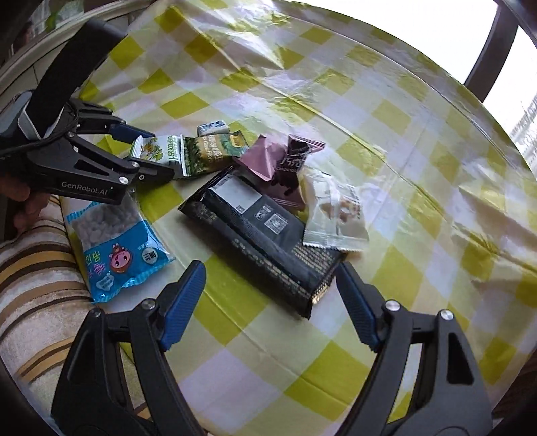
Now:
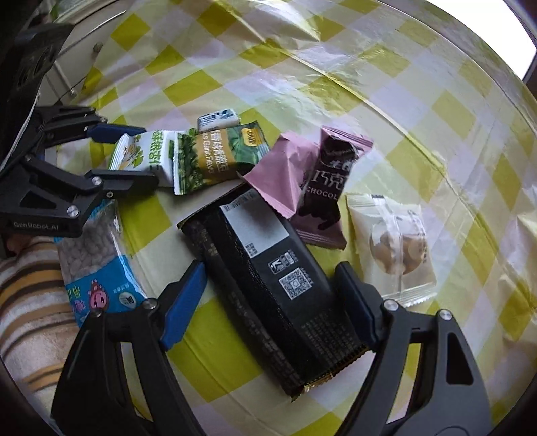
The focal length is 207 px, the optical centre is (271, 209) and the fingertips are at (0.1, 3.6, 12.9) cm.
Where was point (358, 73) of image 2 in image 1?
[314, 94]
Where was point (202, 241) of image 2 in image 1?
[204, 212]
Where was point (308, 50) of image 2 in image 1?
[274, 77]
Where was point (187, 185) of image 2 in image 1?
[192, 170]
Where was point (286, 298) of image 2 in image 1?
[273, 234]
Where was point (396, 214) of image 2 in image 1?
[338, 185]
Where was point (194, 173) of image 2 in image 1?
[198, 162]
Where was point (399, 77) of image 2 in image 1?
[346, 94]
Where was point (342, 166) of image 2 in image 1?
[301, 154]
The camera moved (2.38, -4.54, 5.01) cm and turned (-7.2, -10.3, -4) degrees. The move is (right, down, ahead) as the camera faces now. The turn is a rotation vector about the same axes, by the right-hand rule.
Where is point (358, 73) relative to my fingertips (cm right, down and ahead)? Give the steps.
Same point in image 1: (314, 94)
Lens distortion: too large to triangulate
Depth by eye ≈ 18.8 cm
Right of the camera ≈ 10.2 cm
Down from the camera ≈ -15.8 cm
From the fingertips = (right, down, depth) - fingertips = (10.2, -15.8, 18.8) - (0.1, 3.6, 12.9) = (10.1, -19.4, 5.9) cm
Would the fingertips close on that exact spot? no
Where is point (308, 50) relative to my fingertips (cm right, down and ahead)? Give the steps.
Same point in image 1: (274, 77)
Lens distortion: too large to triangulate
Depth by eye ≈ 21.3 cm
Right of the camera ≈ 5.0 cm
Down from the camera ≈ -21.2 cm
From the fingertips = (right, down, depth) - fingertips = (5.0, -21.2, 21.3) - (0.1, 3.6, 12.9) = (4.9, -24.8, 8.4) cm
Would the fingertips close on that exact spot? no
